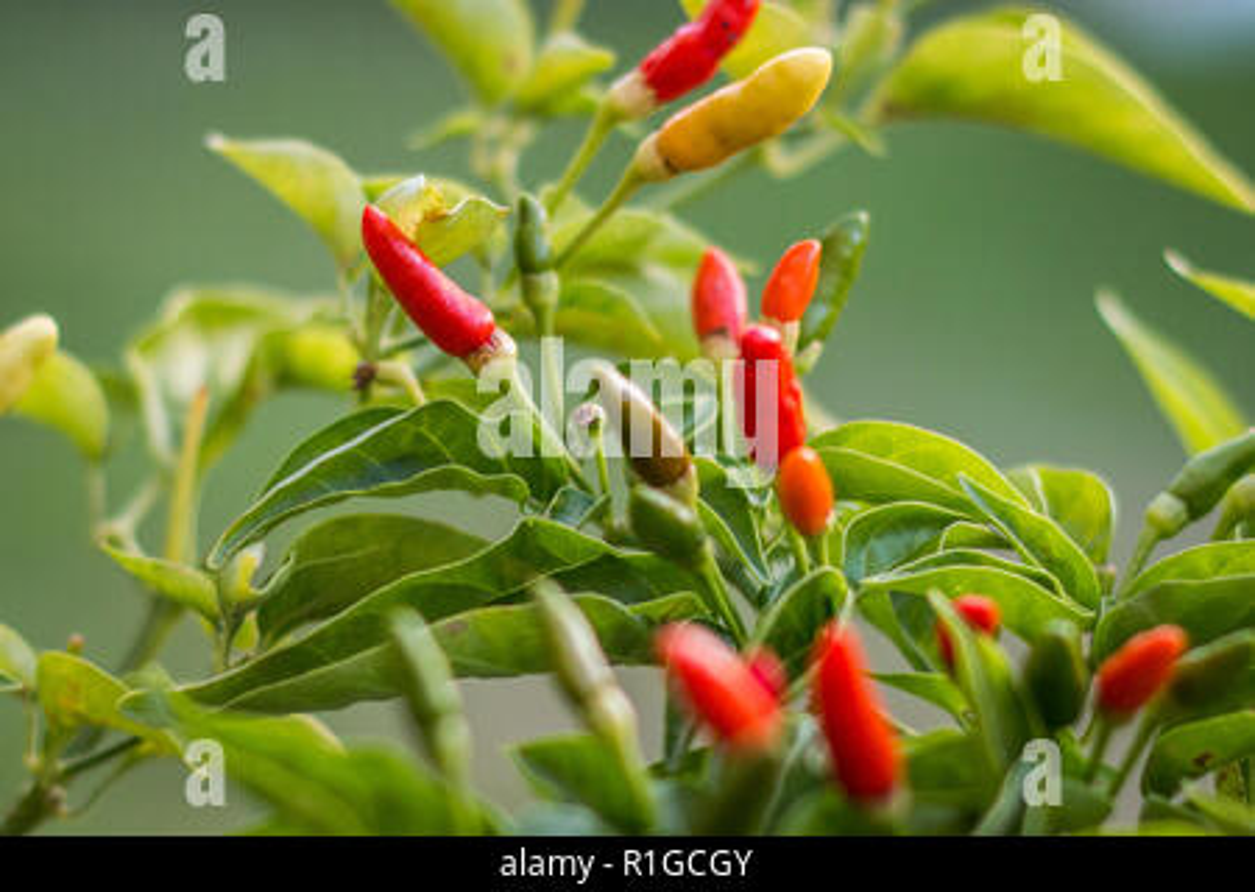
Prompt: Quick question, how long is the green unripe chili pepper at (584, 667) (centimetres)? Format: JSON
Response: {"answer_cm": 2.4}

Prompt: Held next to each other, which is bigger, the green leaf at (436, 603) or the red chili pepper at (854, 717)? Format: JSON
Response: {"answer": "green leaf"}

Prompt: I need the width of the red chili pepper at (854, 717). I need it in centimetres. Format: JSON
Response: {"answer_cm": 0.8}

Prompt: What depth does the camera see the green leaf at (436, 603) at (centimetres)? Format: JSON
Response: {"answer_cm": 33.6}

